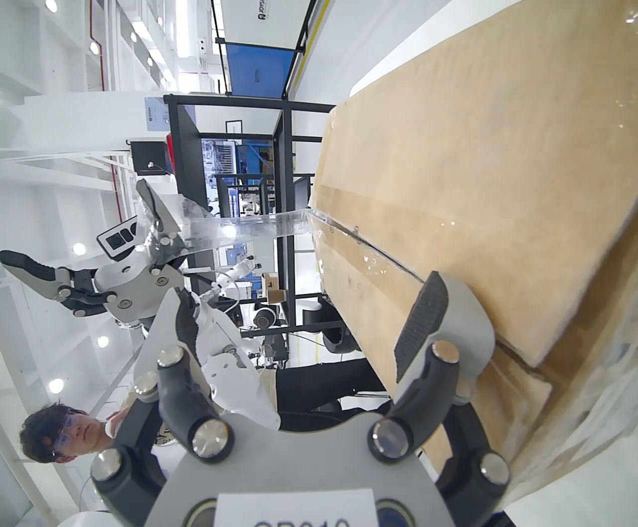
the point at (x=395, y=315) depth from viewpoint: 6.1in
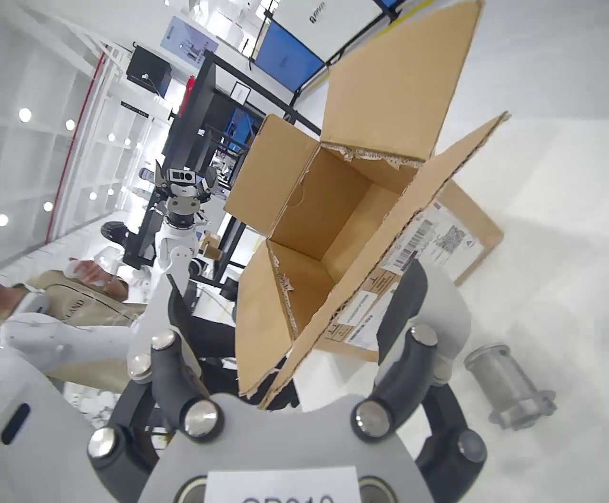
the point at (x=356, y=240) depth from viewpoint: 19.4in
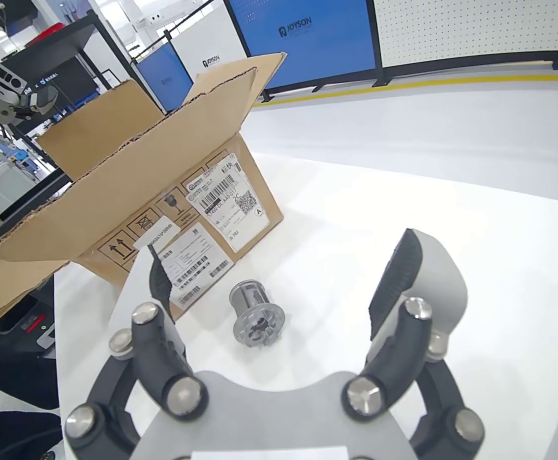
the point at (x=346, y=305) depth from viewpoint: 10.4in
